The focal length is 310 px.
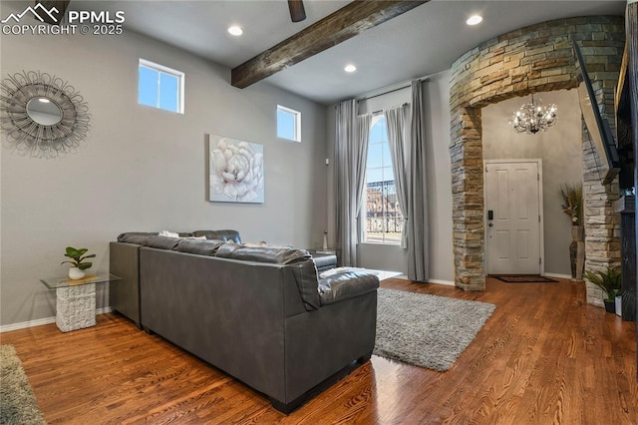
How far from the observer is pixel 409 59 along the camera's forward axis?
15.0ft

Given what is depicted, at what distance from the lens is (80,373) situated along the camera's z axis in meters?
2.15

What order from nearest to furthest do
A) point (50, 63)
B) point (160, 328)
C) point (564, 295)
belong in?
1. point (160, 328)
2. point (50, 63)
3. point (564, 295)

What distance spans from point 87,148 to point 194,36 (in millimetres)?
1865

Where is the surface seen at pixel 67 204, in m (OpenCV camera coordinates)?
(-2.69, -0.09, 3.35)

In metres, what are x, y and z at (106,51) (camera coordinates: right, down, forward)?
(-2.47, -1.87, 3.65)

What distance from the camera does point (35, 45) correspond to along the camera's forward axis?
322 centimetres

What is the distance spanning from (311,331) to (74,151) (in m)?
3.36

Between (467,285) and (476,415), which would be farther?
(467,285)

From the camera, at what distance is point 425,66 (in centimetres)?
479

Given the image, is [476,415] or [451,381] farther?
[451,381]

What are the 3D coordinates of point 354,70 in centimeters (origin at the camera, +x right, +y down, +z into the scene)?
(56, -223, 493)

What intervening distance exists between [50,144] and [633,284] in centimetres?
610

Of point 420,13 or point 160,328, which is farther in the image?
point 420,13

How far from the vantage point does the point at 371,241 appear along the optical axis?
604 centimetres

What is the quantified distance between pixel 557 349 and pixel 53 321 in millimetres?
4711

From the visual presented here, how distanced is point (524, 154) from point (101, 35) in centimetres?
668

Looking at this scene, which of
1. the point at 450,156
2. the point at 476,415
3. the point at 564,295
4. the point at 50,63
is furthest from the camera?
the point at 450,156

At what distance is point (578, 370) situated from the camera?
2133 millimetres

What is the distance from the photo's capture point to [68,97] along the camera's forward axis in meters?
3.40

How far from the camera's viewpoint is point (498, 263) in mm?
5750

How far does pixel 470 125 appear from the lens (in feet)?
14.8

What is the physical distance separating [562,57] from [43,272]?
620 centimetres
